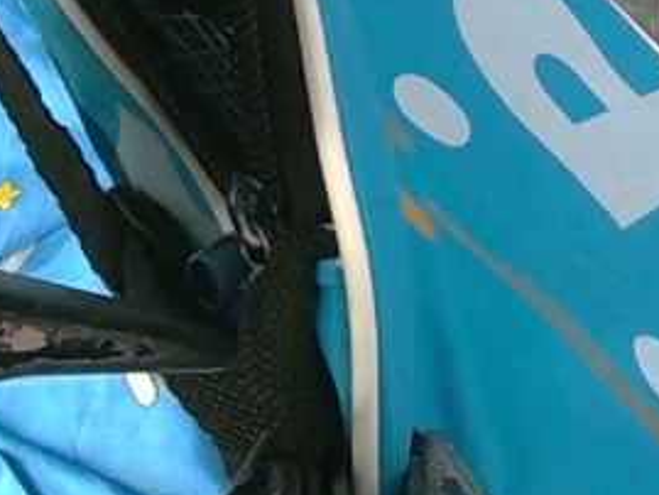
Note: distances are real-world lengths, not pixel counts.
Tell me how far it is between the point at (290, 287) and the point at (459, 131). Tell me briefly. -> It's about 0.079m.
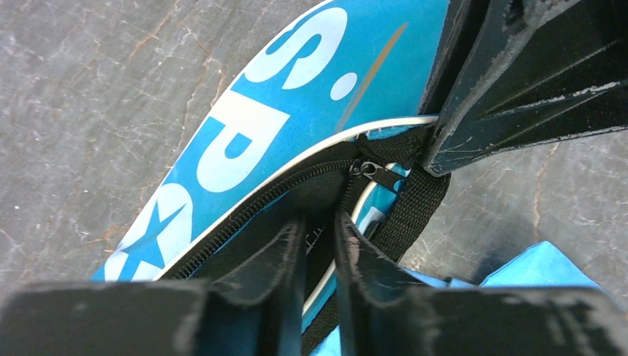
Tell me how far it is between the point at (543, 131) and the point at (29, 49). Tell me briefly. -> It's about 0.435m.
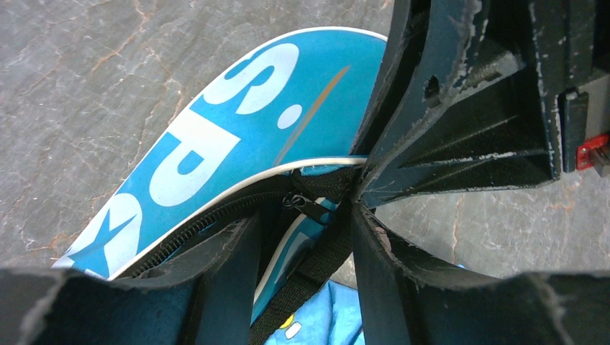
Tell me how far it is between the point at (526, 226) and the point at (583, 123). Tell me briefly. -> It's about 0.289m.
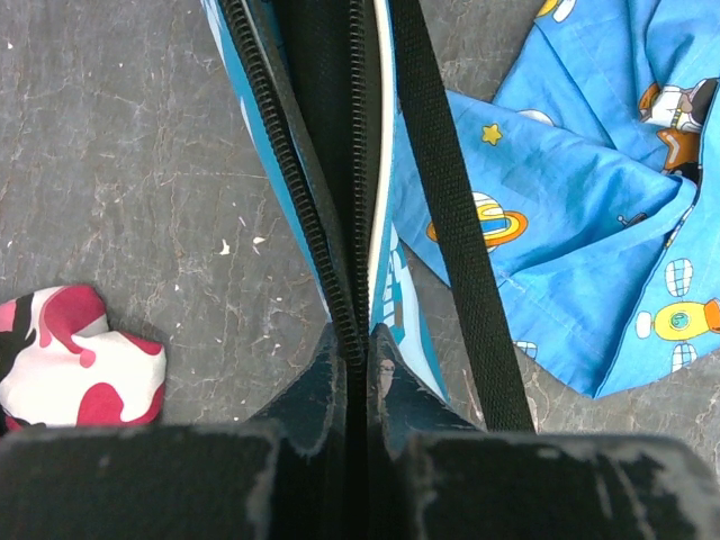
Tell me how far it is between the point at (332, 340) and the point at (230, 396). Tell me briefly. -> It's about 0.241m.
